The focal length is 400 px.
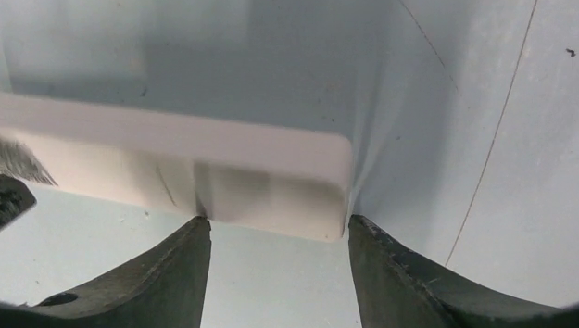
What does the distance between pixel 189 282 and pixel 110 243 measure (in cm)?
9.5

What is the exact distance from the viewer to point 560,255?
134 millimetres

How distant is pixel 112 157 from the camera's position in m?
0.123

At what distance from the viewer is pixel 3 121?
0.457ft

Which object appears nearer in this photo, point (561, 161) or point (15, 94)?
point (561, 161)

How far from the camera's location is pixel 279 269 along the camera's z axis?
0.167m

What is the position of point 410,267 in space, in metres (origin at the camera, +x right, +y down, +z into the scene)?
(0.029, 0.024, 0.094)

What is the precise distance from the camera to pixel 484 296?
75 millimetres

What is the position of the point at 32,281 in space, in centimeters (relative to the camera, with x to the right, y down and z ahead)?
(-14.3, 6.5, 21.4)

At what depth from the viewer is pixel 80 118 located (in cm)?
13.3

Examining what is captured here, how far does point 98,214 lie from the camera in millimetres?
182

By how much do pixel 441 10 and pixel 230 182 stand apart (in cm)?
7.8

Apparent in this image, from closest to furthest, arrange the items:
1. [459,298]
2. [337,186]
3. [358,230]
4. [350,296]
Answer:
[459,298] → [337,186] → [358,230] → [350,296]

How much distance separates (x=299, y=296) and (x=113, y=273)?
9.6 centimetres

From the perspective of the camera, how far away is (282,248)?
0.532 feet

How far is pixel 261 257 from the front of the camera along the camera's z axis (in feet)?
0.546

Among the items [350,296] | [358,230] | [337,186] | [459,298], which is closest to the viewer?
[459,298]

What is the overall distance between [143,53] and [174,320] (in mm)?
95

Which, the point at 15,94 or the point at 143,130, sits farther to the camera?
the point at 15,94

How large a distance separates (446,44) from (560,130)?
0.139ft

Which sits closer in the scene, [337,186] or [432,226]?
[337,186]

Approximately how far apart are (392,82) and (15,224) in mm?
197

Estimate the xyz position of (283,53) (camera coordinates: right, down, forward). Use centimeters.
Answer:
(-0.2, -3.6, 13.2)
